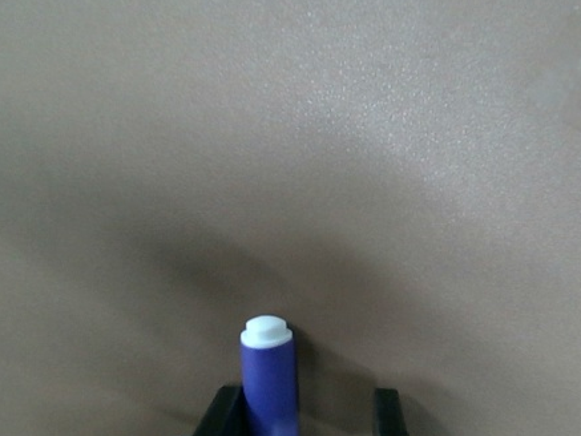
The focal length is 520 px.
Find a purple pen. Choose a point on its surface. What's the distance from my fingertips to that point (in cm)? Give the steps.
Where the fingertips would meet: pixel (306, 418), depth ≈ 16.4 cm
Purple pen: pixel (269, 360), depth ≈ 14.3 cm
Forward = object depth - fingertip depth = 14.3 - 16.4 = -2.1 cm
Right of the fingertips ≈ -0.9 cm
Down from the fingertips ≈ -2.4 cm
Distance = √(forward² + right² + down²) = √((-2.1)² + (-0.9)² + (-2.4)²) = 3.3 cm
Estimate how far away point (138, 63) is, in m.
0.14
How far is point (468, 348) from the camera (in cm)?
15.5
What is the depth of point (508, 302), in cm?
15.3
